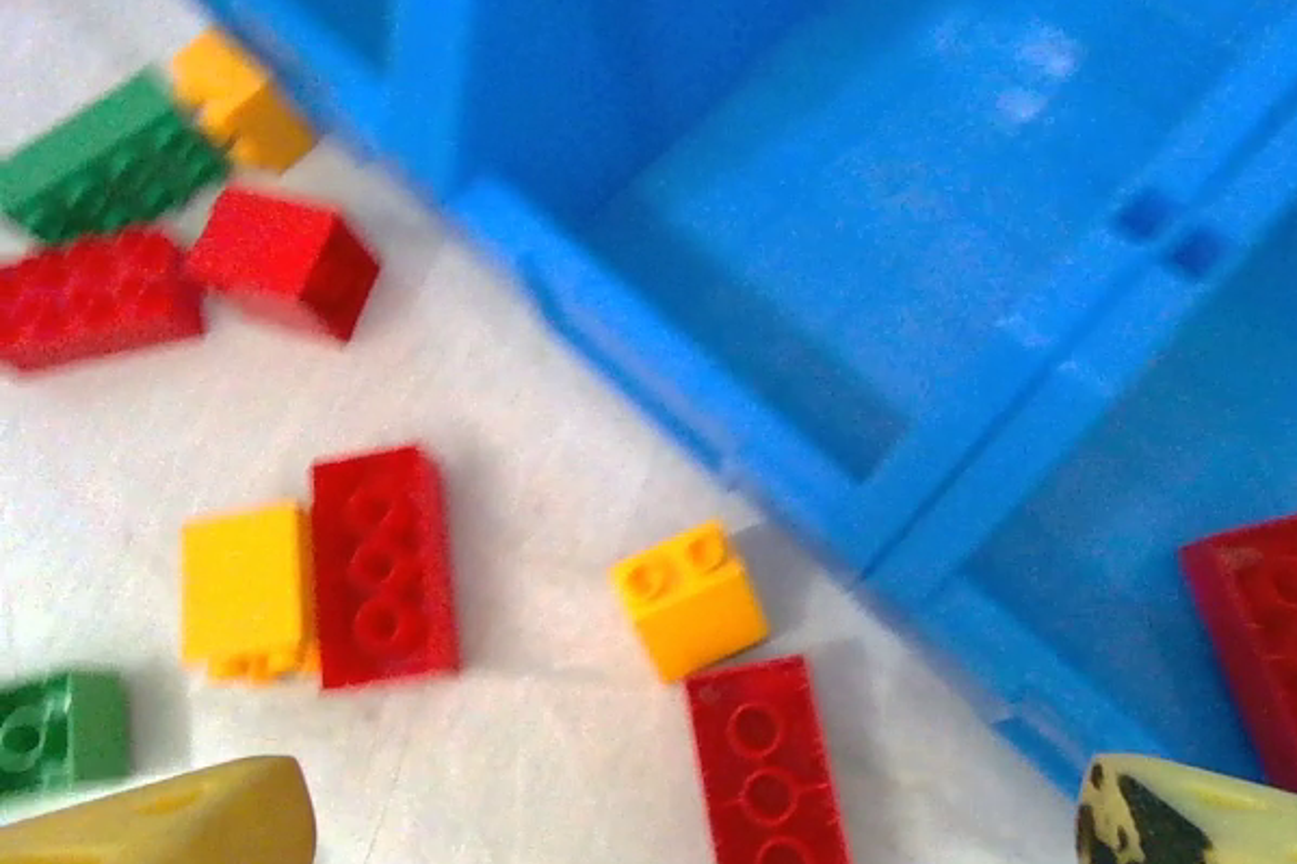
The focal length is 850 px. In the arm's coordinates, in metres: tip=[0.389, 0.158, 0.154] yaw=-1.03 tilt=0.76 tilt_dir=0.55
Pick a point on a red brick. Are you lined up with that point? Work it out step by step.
Red brick: at (776, 804)
Where the gripper would land if lowered straight down: (702, 773)
Error right in the picture ≈ 0.018 m
Error up in the picture ≈ -0.007 m
Picture right, in the arm's axes = (cos(yaw), sin(yaw)) = (cos(-1.03), sin(-1.03)) = (0.515, -0.857)
Picture up, in the arm's axes = (-sin(yaw), cos(yaw)) = (0.857, 0.515)
Move = error right × picture right + error up × picture up = 0.018 × (0.515, -0.857) + (-0.007) × (0.857, 0.515) = (0.003, -0.019) m
New position = tip + move = (0.389, 0.158) + (0.003, -0.019) = (0.392, 0.139) m
Distance to move = √(0.003² + (-0.019)²) = 0.019 m
Lined up (within 0.02 m)? 0.019 < 0.02, so yes
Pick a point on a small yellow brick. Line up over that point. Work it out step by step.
Small yellow brick: at (689, 600)
Where the gripper would land if lowered straight down: (702, 773)
Error right in the picture ≈ -0.003 m
Error up in the picture ≈ 0.042 m
Picture right, in the arm's axes = (cos(yaw), sin(yaw)) = (cos(-1.03), sin(-1.03)) = (0.515, -0.857)
Picture up, in the arm's axes = (-sin(yaw), cos(yaw)) = (0.857, 0.515)
Move = error right × picture right + error up × picture up = -0.003 × (0.515, -0.857) + 0.042 × (0.857, 0.515) = (0.034, 0.024) m
New position = tip + move = (0.389, 0.158) + (0.034, 0.024) = (0.423, 0.182) m
Distance to move = √(0.034² + 0.024²) = 0.042 m
Lined up already (within 0.02 m)? 0.042 ≥ 0.02, so no
